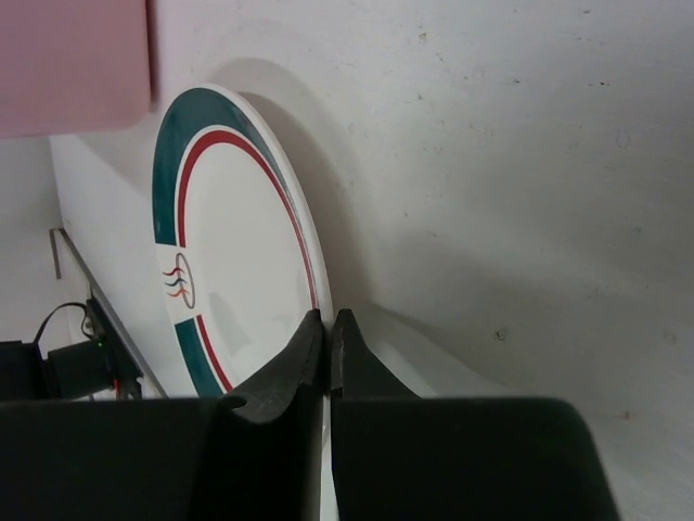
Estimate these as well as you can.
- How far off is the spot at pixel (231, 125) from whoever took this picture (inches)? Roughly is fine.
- 7 inches.
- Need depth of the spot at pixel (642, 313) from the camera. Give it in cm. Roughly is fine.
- 9 centimeters.
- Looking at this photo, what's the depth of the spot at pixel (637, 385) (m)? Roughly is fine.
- 0.09 meters.
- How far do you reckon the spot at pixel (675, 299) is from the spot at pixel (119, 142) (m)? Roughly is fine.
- 0.35 meters.
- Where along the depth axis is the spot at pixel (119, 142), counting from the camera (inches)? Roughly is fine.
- 12 inches.
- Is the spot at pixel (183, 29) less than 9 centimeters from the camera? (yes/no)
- No.
